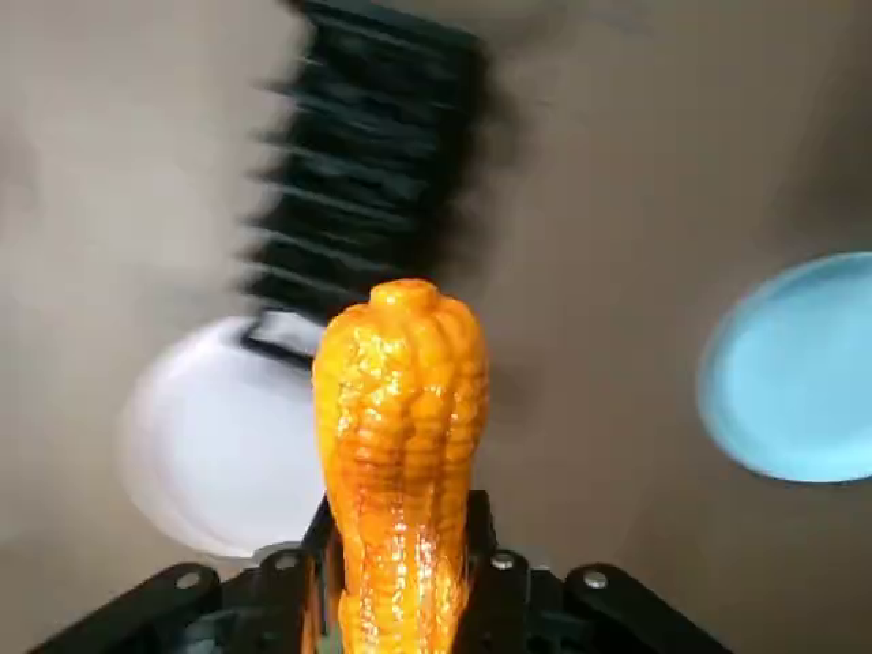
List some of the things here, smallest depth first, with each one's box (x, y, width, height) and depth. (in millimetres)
1. black dish rack: [241, 0, 245, 323]; 334 mm
2. white plate: [120, 317, 204, 240]; 354 mm
3. blue plate: [698, 252, 174, 230]; 394 mm

